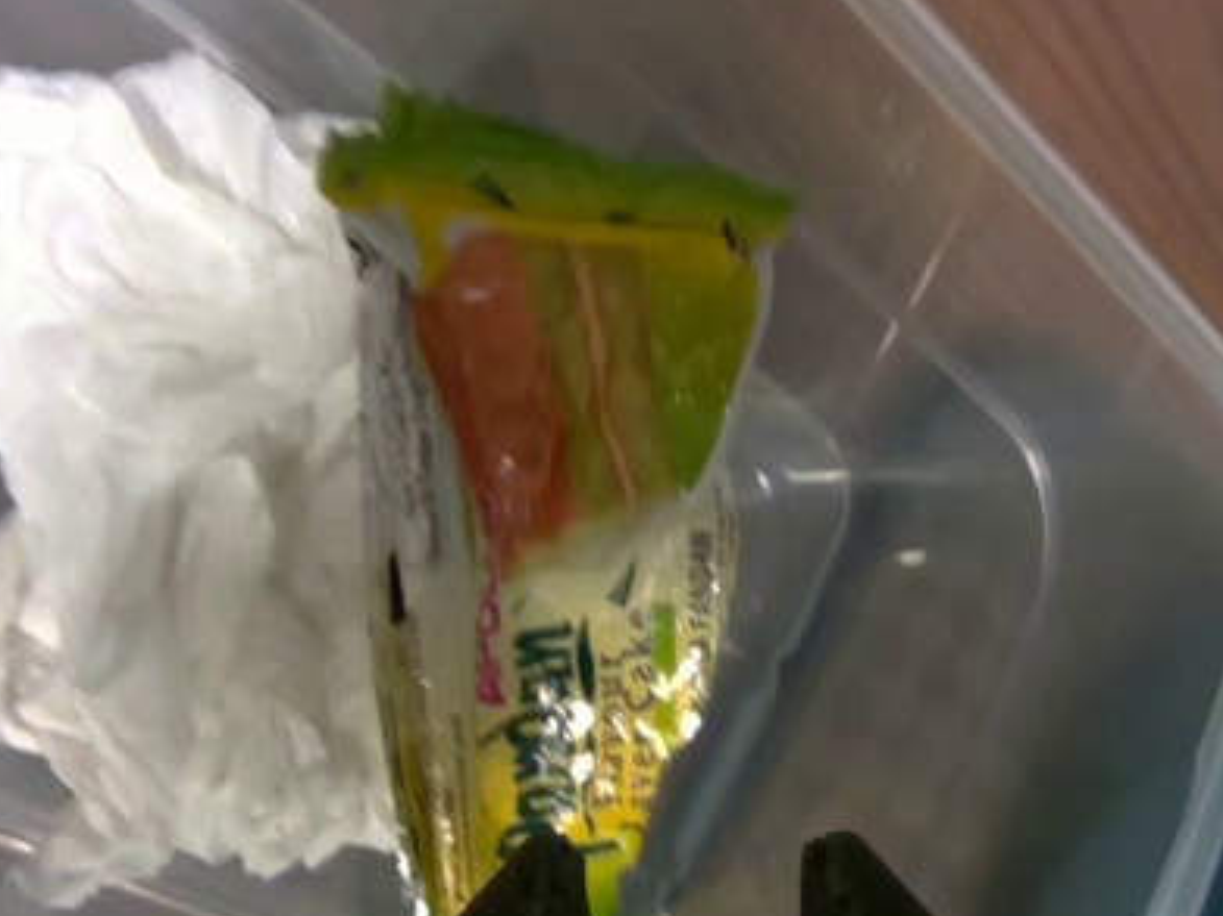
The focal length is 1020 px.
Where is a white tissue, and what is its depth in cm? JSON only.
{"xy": [60, 229], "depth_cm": 12.5}
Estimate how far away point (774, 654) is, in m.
0.205
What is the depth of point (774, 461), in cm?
20.4
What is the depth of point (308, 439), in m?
0.136
